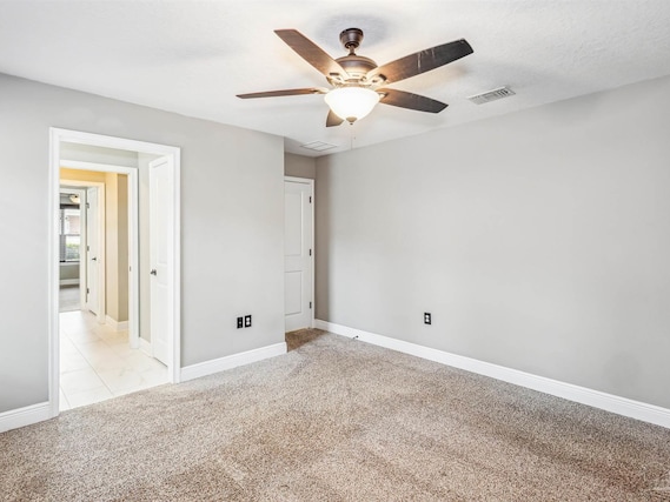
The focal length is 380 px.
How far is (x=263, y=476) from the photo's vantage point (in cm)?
212

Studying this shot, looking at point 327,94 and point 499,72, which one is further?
point 499,72

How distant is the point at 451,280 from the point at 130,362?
137 inches

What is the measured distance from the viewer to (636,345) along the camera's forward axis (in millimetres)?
2868

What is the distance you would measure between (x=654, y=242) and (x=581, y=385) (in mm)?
1234

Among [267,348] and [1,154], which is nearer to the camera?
[1,154]

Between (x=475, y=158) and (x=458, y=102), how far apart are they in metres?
0.72

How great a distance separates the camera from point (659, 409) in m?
2.76

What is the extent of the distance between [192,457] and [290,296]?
2.97 meters

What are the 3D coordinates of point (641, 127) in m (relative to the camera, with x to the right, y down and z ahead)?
(2.23, -0.90, 2.82)

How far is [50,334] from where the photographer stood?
2744mm

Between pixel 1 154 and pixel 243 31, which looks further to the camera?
pixel 1 154

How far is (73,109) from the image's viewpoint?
2834 mm

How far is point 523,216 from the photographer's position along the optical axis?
344 centimetres

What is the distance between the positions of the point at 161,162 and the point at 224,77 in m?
1.54

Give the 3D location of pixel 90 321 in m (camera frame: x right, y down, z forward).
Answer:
(-3.80, 1.09, 5.82)

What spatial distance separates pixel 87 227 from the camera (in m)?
6.52

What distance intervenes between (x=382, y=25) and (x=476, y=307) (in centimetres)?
274

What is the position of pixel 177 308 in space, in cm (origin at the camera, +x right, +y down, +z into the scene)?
(-145, 53, 345)

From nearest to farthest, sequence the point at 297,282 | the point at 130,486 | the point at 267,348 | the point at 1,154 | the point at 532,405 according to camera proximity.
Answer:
the point at 130,486 < the point at 1,154 < the point at 532,405 < the point at 267,348 < the point at 297,282

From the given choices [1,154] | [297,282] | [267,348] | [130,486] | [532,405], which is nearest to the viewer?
[130,486]

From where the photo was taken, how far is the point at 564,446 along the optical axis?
2.47 metres

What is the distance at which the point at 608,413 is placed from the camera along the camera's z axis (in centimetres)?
293
